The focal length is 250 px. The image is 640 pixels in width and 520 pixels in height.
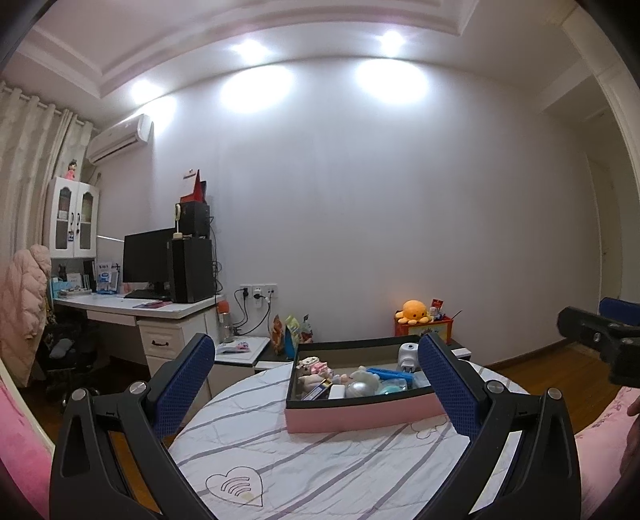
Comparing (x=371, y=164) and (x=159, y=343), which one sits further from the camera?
(x=371, y=164)

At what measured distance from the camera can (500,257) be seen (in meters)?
1.442

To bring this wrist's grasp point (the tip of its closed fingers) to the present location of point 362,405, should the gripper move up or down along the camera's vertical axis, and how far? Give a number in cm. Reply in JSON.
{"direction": "down", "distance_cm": 15.8}

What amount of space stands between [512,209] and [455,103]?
0.970 meters

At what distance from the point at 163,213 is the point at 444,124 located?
7.327 ft

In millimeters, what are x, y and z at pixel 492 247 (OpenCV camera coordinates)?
(1288, -120, 1447)

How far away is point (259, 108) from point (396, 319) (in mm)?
1740

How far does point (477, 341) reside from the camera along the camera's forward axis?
1457mm

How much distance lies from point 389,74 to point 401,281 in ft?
5.330

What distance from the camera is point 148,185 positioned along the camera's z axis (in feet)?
5.298

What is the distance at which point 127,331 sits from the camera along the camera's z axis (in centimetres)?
166.5

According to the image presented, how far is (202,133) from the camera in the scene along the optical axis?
62.08 inches

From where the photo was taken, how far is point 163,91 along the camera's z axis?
157.2cm

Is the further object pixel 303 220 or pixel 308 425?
pixel 303 220

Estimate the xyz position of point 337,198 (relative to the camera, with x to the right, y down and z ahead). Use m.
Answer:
(0.143, -0.412, 1.516)

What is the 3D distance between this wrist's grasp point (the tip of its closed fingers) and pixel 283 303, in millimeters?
1440

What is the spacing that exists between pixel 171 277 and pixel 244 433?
47.02 inches

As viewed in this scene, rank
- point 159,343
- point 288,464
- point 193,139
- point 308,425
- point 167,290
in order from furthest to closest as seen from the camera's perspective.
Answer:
point 193,139
point 167,290
point 159,343
point 308,425
point 288,464

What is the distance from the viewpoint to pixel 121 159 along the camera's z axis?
1.645m

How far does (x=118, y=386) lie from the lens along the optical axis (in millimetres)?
1318

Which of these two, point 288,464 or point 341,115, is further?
point 341,115

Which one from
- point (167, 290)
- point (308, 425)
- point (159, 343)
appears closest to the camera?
point (308, 425)

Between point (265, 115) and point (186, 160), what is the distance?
687 mm

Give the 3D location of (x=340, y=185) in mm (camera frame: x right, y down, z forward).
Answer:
(165, -500, 1514)

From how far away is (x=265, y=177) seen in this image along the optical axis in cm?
154.4

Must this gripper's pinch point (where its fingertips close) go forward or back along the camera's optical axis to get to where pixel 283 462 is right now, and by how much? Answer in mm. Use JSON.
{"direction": "forward", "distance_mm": 96}

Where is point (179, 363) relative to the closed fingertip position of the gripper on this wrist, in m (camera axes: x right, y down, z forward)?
(-0.052, 0.004, -0.051)
